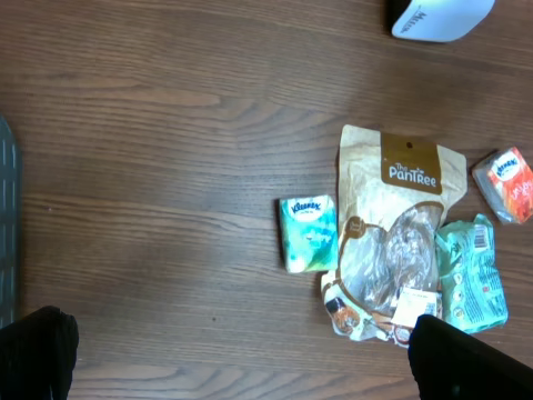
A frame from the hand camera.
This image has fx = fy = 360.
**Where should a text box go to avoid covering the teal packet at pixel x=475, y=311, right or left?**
left

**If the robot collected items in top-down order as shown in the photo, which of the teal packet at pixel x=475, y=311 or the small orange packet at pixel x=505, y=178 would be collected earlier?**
the small orange packet

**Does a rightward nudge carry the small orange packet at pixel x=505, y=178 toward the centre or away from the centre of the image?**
away from the centre

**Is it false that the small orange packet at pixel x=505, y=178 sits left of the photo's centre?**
yes

